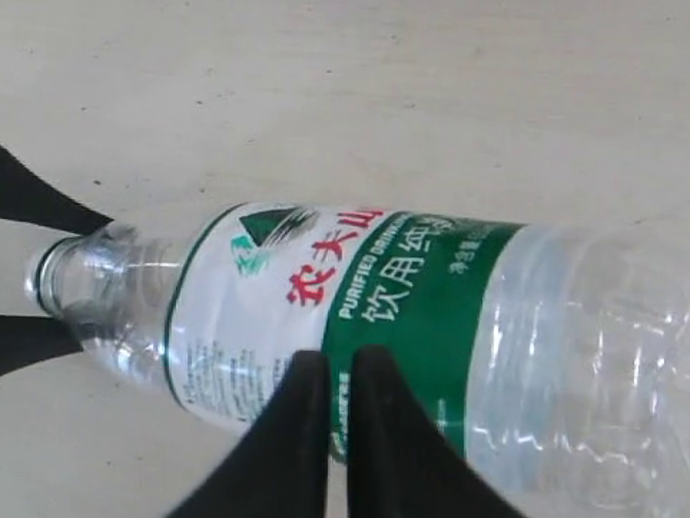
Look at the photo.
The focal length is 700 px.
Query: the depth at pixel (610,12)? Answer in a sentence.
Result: The z-distance from the camera to pixel (610,12) is 25.2 centimetres.
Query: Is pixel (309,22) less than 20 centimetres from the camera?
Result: no
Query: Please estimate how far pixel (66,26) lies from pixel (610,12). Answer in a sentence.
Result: Taking depth into account, pixel (66,26) and pixel (610,12) are 26.6 centimetres apart.
